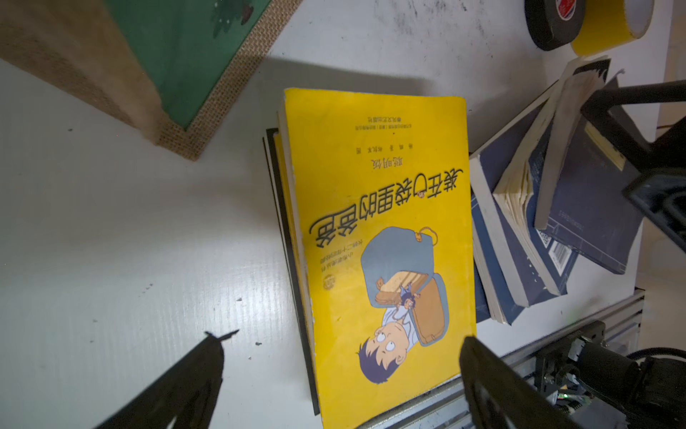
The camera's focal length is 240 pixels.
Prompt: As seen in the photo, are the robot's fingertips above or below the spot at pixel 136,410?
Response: above

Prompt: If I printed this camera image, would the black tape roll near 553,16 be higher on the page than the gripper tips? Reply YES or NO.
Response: YES

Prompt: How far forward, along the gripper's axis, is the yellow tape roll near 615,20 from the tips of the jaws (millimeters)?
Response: 272 mm

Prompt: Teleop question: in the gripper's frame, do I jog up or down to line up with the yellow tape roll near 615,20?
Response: up

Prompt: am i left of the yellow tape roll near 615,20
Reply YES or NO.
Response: YES

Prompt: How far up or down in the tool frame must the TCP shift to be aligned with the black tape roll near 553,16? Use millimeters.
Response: 150 mm up

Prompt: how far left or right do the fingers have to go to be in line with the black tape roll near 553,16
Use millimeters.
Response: 231 mm to the right

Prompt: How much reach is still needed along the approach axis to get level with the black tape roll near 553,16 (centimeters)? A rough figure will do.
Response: 26 cm

